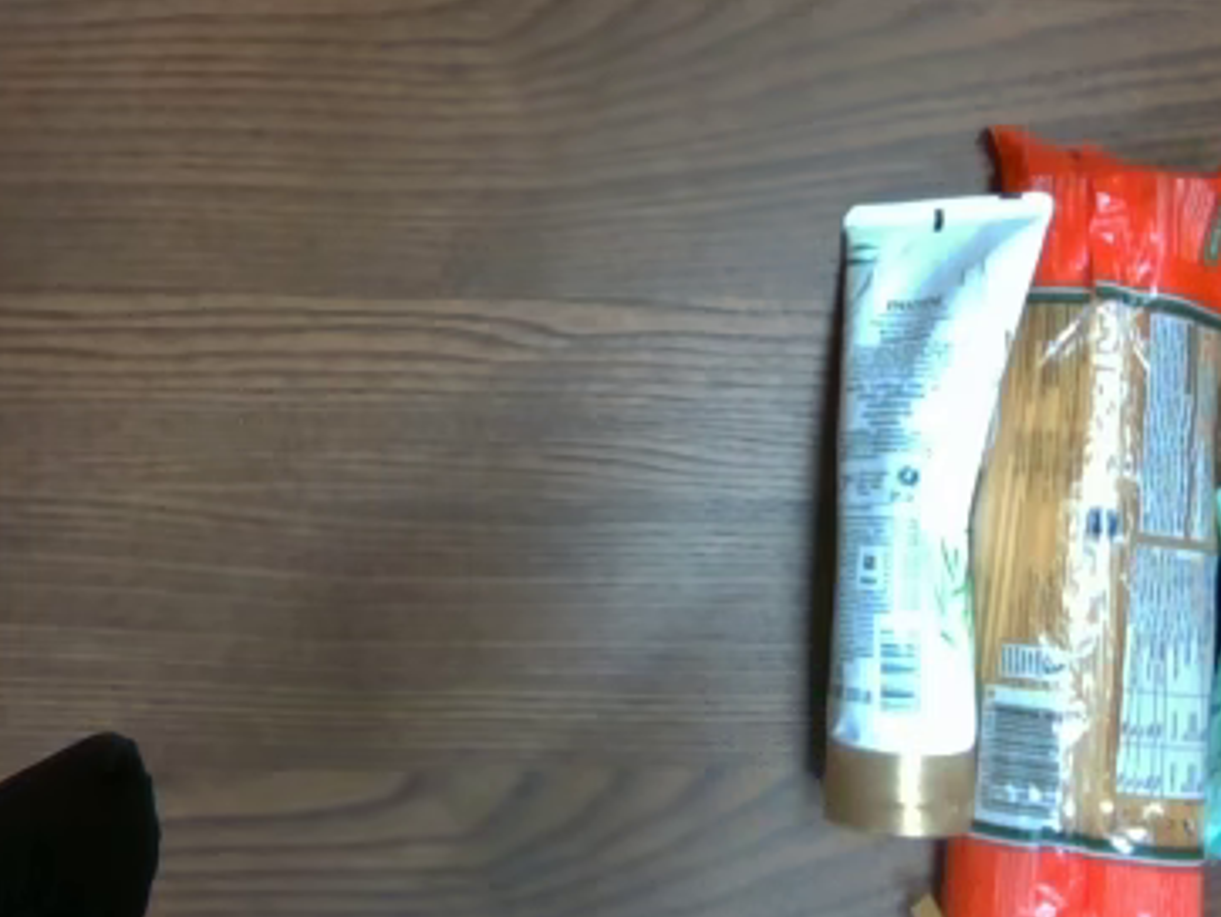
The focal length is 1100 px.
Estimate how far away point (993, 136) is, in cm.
40.7
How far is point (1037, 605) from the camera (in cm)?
36.1
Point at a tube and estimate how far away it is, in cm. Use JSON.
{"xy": [942, 254], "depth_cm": 37.3}
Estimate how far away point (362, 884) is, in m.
0.364
